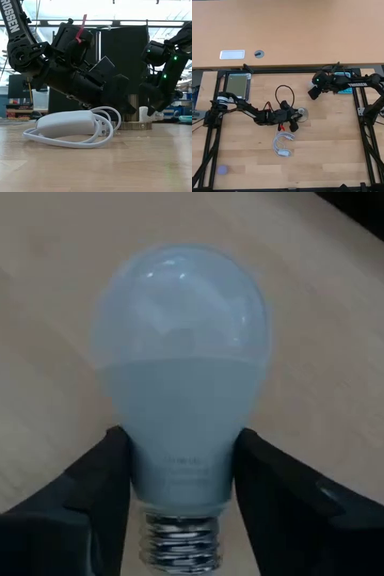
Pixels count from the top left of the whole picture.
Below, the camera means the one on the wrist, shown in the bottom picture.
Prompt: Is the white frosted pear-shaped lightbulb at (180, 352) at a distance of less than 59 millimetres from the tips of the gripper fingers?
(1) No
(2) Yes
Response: 2

